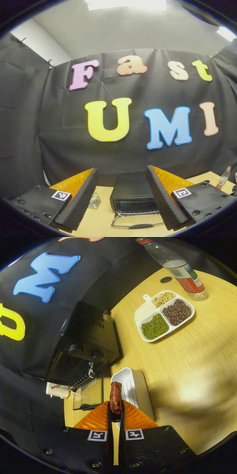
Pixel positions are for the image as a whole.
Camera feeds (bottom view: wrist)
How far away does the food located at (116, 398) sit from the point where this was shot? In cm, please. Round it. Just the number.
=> 11
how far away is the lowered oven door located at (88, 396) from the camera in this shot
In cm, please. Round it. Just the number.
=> 41
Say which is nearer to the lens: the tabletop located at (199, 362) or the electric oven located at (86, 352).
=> tabletop
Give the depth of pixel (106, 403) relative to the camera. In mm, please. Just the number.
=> 118
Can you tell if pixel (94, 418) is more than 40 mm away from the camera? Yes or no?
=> Yes
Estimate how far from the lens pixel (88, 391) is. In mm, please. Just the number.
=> 430
